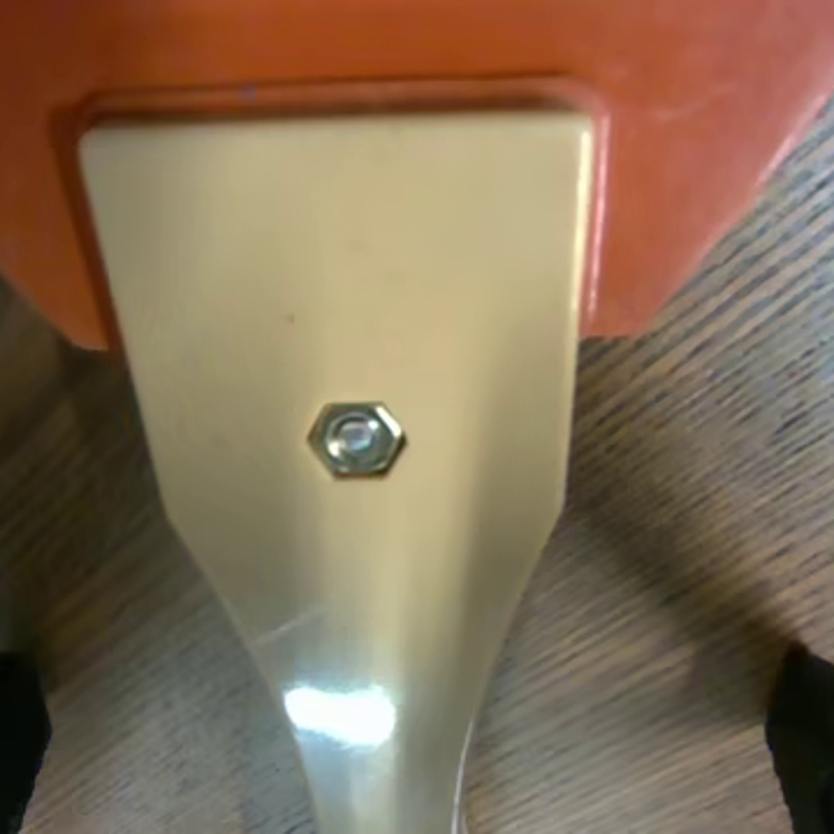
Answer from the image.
**how much sideways and how much vertical for the gripper to target the orange scraper
In millimetres, please. Positive means left and down.**
(+5, -63)

**Estimate depth: the orange scraper. In millimetres, please.**
51

